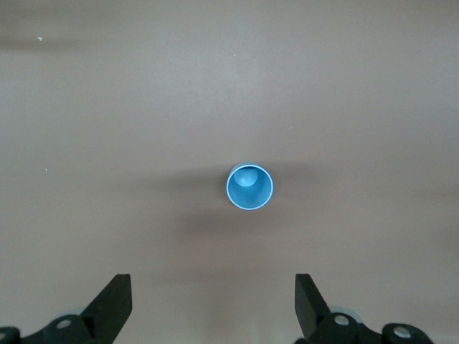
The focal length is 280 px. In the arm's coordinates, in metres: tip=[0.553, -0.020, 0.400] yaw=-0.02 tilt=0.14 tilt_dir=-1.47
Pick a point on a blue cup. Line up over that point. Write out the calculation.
Blue cup: at (249, 184)
Where the gripper would land: (223, 160)
Offset right in the image ≈ 0.052 m
Offset up in the image ≈ -0.050 m
Image right, in the arm's axes = (cos(yaw), sin(yaw)) = (cos(-0.02), sin(-0.02)) = (1.000, -0.020)
Image up, in the arm's axes = (-sin(yaw), cos(yaw)) = (0.020, 1.000)
Move = offset right × image right + offset up × image up = 0.052 × (1.000, -0.020) + (-0.050) × (0.020, 1.000) = (0.051, -0.051) m
Goal = tip + move = (0.553, -0.020) + (0.051, -0.051) = (0.604, -0.071) m
Distance to move = √(0.051² + (-0.051)²) = 0.072 m
Lined up already (within 0.02 m)? 0.072 ≥ 0.02, so no
